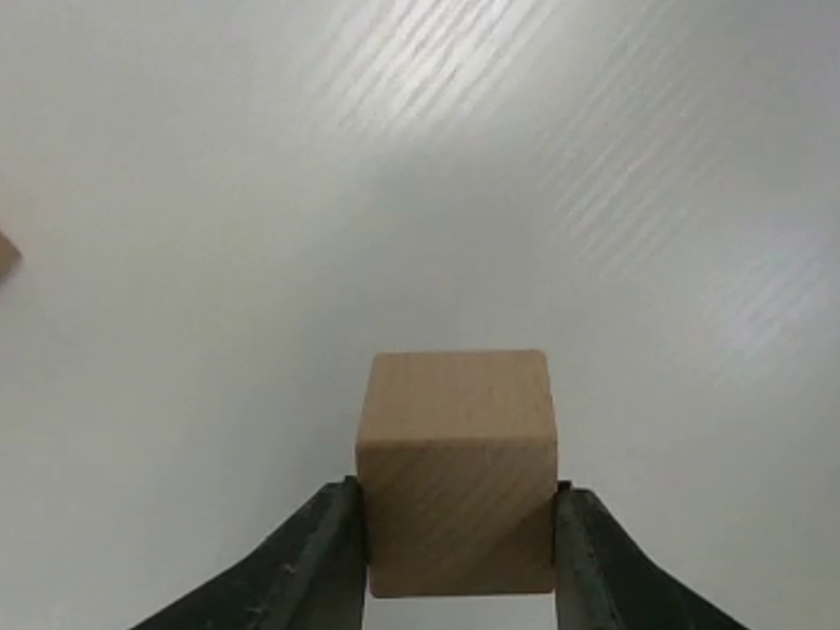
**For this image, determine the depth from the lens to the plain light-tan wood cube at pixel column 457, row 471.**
14.4 cm.

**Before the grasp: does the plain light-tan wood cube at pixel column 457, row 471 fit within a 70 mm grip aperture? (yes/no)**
Yes.

